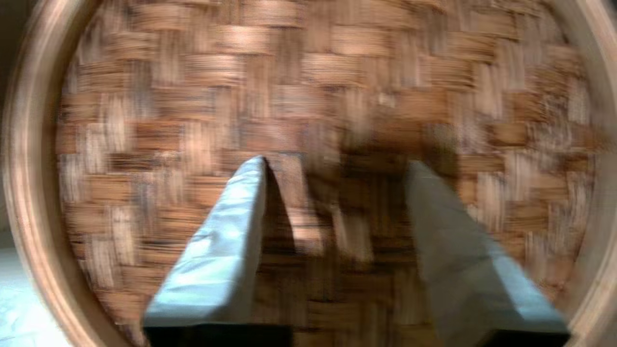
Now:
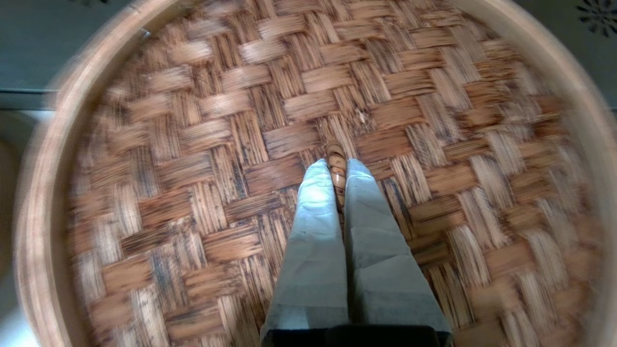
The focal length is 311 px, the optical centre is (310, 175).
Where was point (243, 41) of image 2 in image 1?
out of view
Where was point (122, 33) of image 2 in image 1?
out of view
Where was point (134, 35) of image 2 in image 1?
out of view
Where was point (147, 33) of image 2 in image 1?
out of view
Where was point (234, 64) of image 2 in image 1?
out of view
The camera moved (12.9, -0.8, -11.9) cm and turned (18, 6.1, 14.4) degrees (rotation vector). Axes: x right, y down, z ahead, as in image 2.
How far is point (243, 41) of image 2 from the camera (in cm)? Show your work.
In image 1: out of view, so can't triangulate
Depth by eye: about 17.8 cm
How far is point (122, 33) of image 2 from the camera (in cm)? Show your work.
In image 1: out of view, so can't triangulate
Depth by eye: about 17.1 cm
